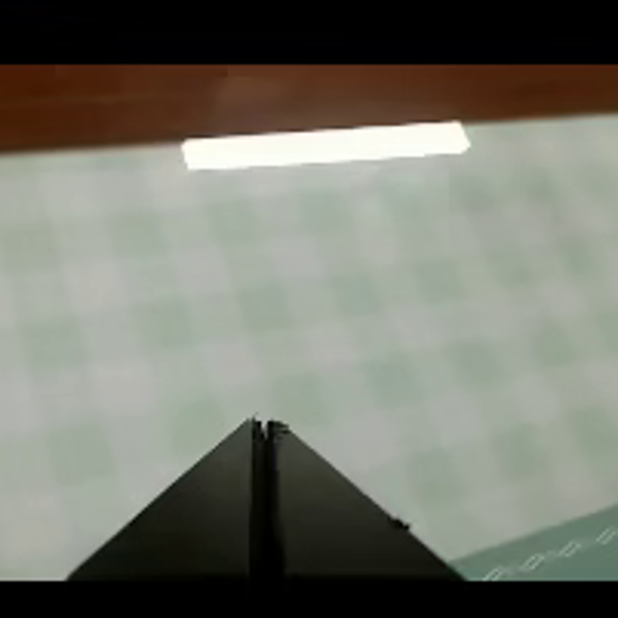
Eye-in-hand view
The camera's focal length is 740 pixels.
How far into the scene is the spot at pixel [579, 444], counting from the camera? 22.5 inches
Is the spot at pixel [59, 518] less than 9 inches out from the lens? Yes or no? no
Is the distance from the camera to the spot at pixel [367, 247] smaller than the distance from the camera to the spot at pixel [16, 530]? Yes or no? no
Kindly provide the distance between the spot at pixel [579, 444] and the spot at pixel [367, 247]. 8.7 inches
